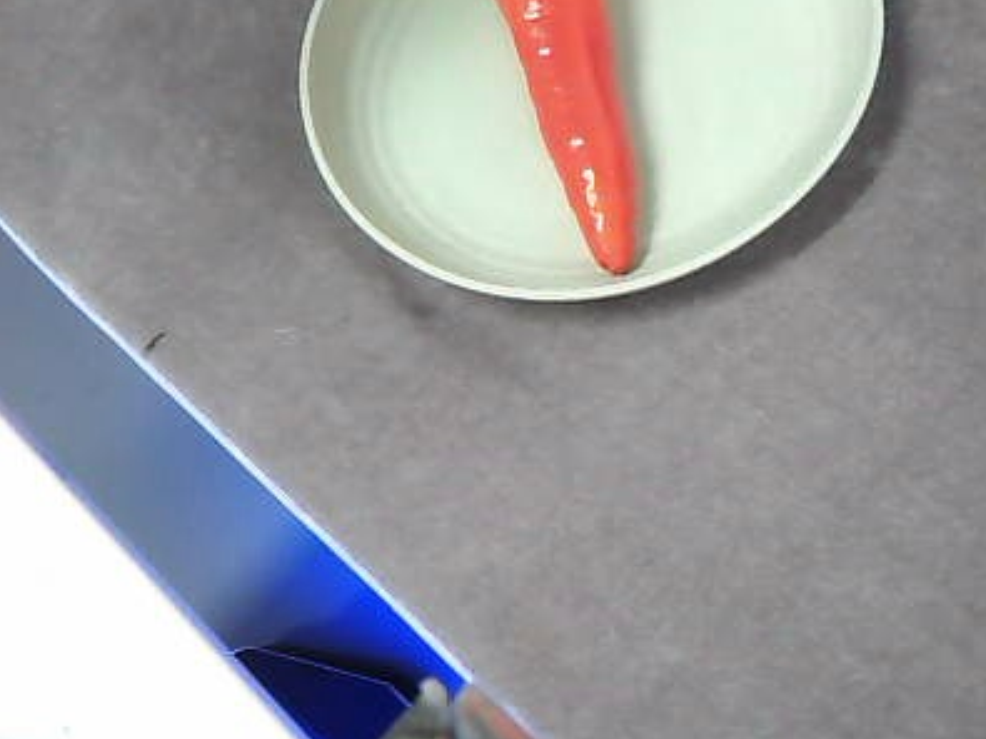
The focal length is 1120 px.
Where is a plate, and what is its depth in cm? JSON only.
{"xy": [747, 8], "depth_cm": 39.8}
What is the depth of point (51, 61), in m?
0.457
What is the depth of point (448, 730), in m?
0.118
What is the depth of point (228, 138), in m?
0.430
